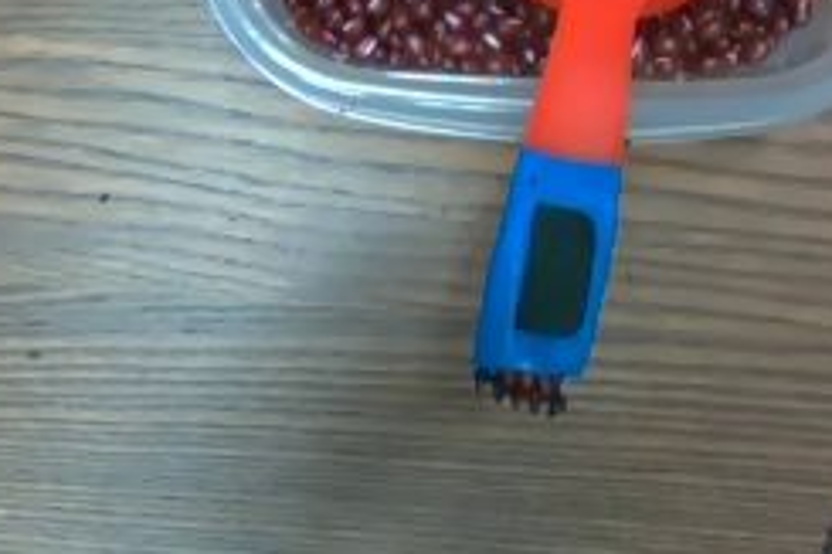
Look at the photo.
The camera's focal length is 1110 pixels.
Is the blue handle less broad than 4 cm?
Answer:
yes
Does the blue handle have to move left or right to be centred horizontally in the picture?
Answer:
left
